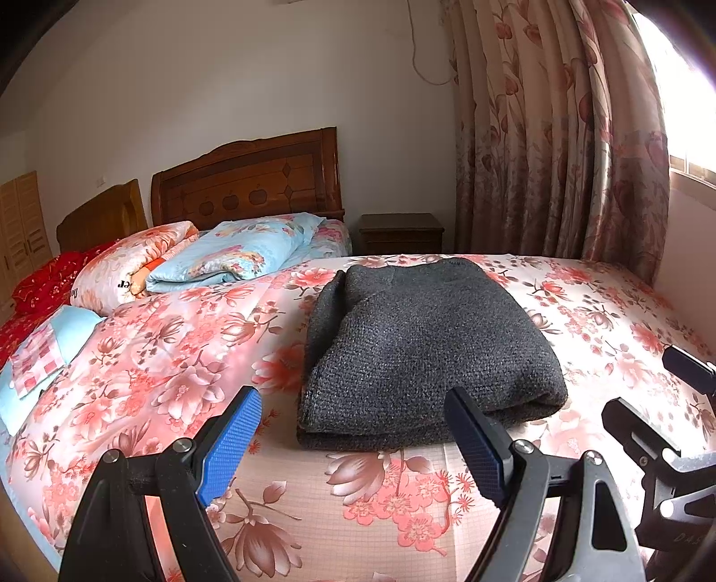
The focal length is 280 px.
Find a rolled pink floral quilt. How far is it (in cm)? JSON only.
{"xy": [130, 264], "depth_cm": 83.0}
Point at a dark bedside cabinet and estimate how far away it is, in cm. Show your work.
Pixel: (401, 233)
Endpoints: (357, 234), (443, 233)
Size in the image = sqrt((443 - 357)^2 + (234 - 233)^2) = 86 px
Actual size ≈ 48.2 cm
Depth = focal length * actual size / size in the image = 280 * 48.2 / 86 = 156.9 cm
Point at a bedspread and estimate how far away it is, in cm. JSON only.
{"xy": [170, 358], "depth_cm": 29.2}
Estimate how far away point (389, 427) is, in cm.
15.0
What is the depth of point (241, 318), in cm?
35.3
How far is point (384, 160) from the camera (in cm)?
155.1
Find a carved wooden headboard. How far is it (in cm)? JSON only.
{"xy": [251, 179], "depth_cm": 156.1}
